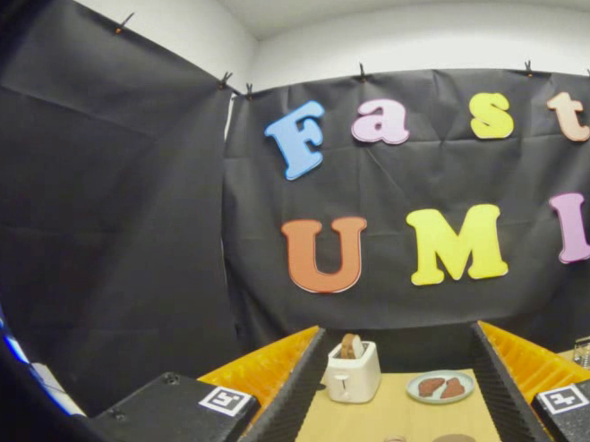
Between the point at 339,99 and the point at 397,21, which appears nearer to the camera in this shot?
the point at 339,99

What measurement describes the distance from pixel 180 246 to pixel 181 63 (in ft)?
2.841

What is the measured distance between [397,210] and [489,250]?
1.197ft

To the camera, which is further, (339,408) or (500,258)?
(500,258)

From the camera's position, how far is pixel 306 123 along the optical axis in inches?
47.25

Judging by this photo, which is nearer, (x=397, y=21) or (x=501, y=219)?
(x=501, y=219)

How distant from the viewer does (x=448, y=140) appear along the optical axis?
0.964 metres

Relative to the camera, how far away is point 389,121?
3.518 ft

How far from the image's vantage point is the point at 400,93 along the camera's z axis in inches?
42.86

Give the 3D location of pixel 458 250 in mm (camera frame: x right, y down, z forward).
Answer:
(540, 120, 866)

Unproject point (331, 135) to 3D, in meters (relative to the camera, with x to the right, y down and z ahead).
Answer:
(0.133, -0.398, 1.148)

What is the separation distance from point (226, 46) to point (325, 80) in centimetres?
132.5

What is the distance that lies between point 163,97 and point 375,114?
2.926ft

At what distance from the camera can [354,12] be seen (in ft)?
6.090

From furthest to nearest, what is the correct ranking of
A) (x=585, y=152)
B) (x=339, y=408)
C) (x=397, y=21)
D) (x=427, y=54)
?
1. (x=397, y=21)
2. (x=427, y=54)
3. (x=585, y=152)
4. (x=339, y=408)

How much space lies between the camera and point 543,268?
0.724 m

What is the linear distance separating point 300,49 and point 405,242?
1.941 metres

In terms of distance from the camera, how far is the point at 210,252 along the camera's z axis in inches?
43.29

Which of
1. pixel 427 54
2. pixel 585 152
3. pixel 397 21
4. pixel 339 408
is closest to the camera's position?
pixel 339 408

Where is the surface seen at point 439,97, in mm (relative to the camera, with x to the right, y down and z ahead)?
(560, -608, 1015)

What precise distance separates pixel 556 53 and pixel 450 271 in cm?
188.7

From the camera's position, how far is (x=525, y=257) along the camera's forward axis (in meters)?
0.766

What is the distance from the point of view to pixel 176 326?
924 mm
